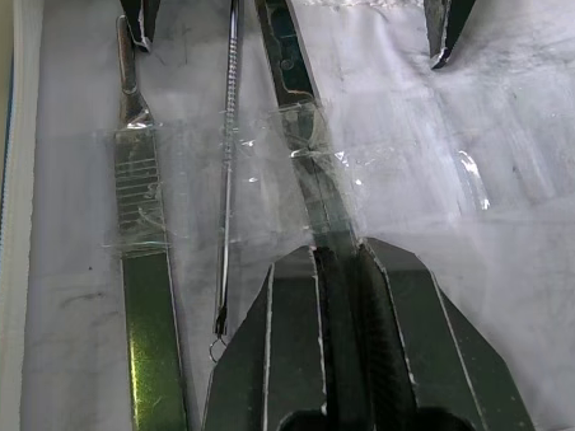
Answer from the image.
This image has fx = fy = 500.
| the spot at (470, 247) camera range | 10.7 centimetres. |
| 3D dist the spot at (148, 397) to the scissors at (302, 141) | 6.4 centimetres. |
| greater camera distance (the spot at (148, 397), the scissors at (302, 141)) | The scissors at (302, 141). |
